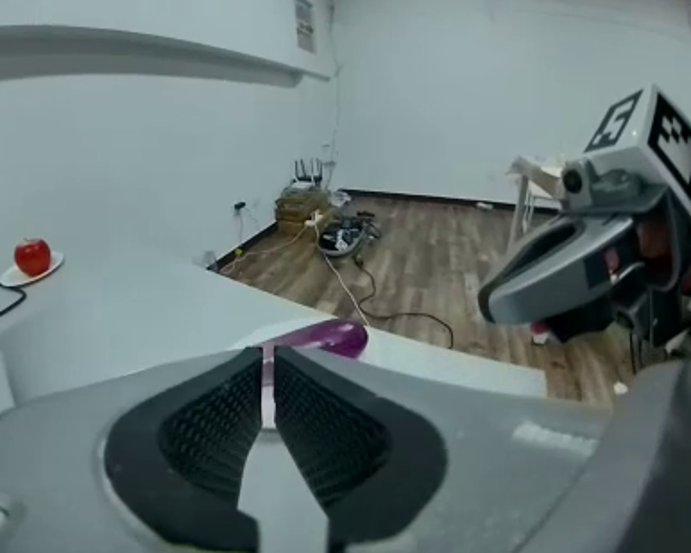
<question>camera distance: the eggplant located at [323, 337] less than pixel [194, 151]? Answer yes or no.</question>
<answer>yes</answer>
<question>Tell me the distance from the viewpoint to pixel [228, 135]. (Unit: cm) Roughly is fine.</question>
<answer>153 cm</answer>
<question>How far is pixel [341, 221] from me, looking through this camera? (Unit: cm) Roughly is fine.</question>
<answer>228 cm</answer>
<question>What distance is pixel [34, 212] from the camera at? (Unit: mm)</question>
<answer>590 mm</answer>
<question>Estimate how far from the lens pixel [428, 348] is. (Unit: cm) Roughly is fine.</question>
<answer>33 cm</answer>
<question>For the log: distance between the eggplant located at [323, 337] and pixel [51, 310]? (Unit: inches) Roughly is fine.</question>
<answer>17 in</answer>
